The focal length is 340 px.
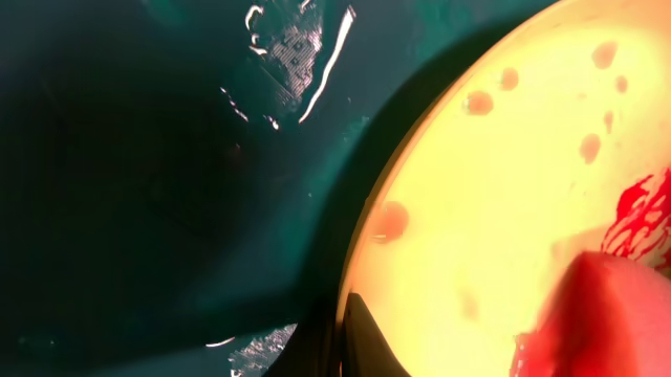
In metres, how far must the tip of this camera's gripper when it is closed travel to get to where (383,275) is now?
0.017

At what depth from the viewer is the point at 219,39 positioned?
76 millimetres

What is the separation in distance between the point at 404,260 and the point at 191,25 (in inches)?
3.20

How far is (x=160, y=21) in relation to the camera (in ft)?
0.235

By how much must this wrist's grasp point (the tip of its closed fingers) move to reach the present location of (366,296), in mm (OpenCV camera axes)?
(9, -3, 2)

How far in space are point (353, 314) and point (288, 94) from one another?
54 mm

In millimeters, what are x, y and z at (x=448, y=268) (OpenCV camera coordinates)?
(35, 25, 107)

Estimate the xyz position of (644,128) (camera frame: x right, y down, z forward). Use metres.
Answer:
(0.104, -0.021, 0.114)

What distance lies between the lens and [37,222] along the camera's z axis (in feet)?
0.240

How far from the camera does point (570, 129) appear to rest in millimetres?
104

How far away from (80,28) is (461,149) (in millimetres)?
94

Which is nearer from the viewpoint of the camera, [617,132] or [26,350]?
[26,350]

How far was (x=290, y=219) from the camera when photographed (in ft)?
0.296

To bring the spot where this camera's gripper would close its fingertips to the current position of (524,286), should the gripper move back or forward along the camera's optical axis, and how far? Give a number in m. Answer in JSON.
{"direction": "forward", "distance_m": 0.025}

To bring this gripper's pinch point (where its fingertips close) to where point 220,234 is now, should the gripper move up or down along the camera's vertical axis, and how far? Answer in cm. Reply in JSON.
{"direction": "up", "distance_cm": 2.3}

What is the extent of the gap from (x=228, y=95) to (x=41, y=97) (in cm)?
3.6

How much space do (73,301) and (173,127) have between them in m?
0.047

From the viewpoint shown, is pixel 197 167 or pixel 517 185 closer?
pixel 197 167

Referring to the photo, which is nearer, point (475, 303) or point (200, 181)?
point (200, 181)

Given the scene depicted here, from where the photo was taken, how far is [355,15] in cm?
8.3

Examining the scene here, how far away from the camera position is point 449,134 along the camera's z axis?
94 mm

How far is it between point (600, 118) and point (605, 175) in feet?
0.072

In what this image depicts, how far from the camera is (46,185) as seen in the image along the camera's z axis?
7.2cm

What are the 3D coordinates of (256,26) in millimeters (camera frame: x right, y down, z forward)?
(-18, -37, 77)

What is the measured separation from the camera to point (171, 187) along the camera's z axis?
0.080m
